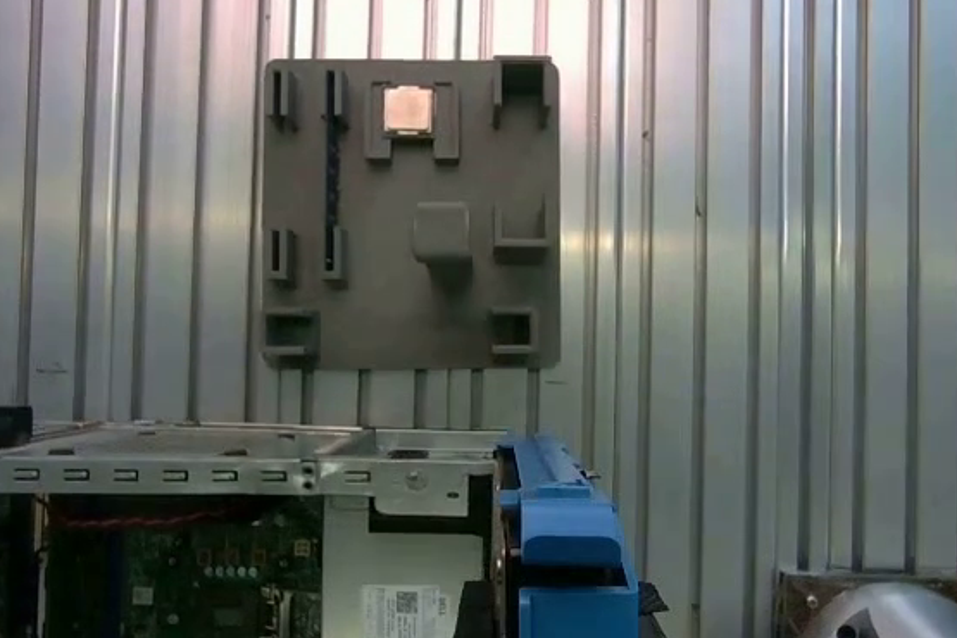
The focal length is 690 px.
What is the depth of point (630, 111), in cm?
49.6
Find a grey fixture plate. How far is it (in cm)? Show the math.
Pixel: (454, 190)
Edge pixels: (411, 61), (411, 368)
Apparent size = 368 - 61 = 307 px
Actual size ≈ 21.7 cm
Distance = focal length · actual size / apparent size = 690 · 21.7 / 307 = 48.8 cm
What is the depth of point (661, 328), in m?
0.491
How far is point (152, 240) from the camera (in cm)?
48.1
